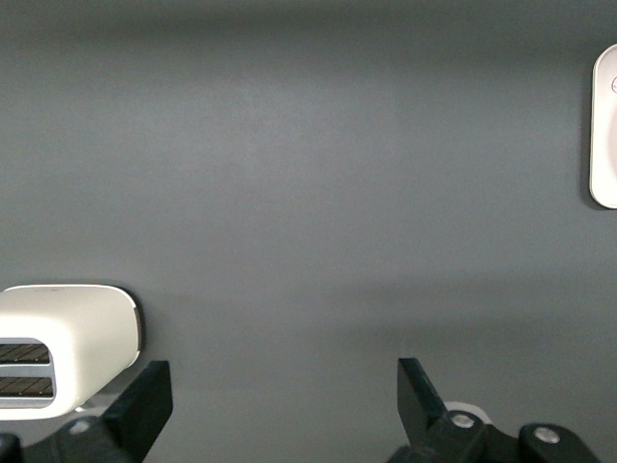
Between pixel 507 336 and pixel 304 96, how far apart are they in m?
0.461

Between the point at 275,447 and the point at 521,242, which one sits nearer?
the point at 521,242

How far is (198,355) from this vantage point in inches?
23.87

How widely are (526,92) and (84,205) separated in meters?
0.665

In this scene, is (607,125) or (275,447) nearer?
(607,125)

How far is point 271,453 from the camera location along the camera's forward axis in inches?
24.22

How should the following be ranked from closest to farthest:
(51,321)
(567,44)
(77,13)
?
(51,321), (567,44), (77,13)

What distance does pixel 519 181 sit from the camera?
549 millimetres

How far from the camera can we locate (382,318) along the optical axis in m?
0.581

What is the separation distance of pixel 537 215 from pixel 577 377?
0.253 metres

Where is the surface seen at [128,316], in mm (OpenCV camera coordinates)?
(-266, 126, 573)

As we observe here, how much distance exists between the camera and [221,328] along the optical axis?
59.9 centimetres

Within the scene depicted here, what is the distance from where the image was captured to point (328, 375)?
0.596 meters

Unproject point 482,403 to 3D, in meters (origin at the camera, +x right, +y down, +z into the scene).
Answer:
(0.265, 0.263, 0.585)

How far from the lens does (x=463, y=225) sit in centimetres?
56.0

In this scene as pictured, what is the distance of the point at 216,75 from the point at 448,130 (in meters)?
0.341

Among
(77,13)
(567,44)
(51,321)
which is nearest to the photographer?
(51,321)

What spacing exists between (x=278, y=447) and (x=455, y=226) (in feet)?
1.451

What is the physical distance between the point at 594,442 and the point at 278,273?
0.544 metres

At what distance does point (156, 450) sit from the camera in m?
0.628

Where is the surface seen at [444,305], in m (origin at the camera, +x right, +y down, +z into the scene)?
(0.203, 0.110, 0.573)

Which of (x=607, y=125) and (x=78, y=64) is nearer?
(x=607, y=125)

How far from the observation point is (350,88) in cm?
55.1
